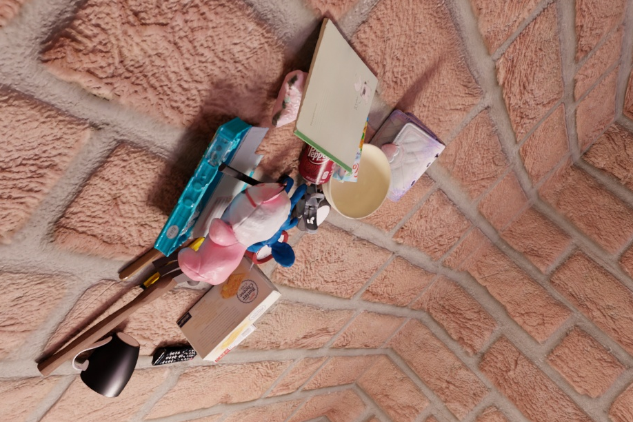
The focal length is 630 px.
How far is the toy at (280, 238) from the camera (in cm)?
115.2
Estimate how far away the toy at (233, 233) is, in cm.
101.4
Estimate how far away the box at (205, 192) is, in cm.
100.7
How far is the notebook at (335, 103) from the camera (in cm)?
104.2
